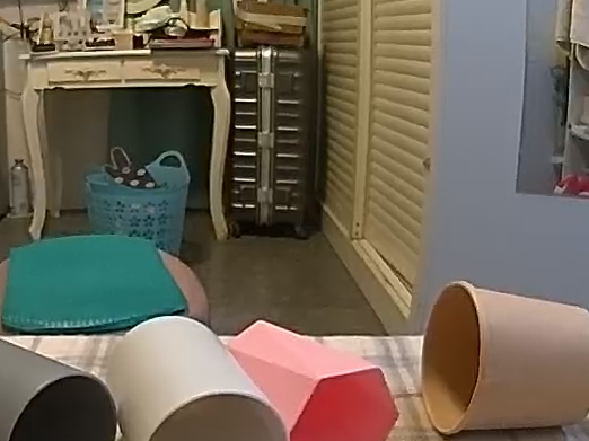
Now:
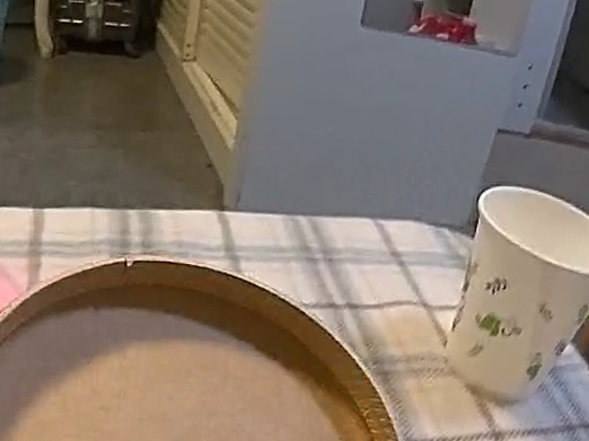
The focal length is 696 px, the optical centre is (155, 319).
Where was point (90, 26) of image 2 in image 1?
[262, 210]
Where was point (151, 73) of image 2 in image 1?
[321, 254]
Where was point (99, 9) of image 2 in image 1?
[270, 194]
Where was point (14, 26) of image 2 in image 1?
[192, 211]
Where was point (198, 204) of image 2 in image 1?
hidden
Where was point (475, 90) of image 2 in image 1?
out of view
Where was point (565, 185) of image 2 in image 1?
out of view
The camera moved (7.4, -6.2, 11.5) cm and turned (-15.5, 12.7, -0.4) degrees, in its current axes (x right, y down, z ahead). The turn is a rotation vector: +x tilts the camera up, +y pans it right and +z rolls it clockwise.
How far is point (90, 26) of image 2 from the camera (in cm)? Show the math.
Same point in image 1: (262, 210)
Lens distortion: too large to triangulate
Depth by eye ~ 225.3 cm
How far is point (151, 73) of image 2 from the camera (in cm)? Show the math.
Same point in image 1: (321, 254)
Lens distortion: too large to triangulate
Depth by eye ~ 222.2 cm
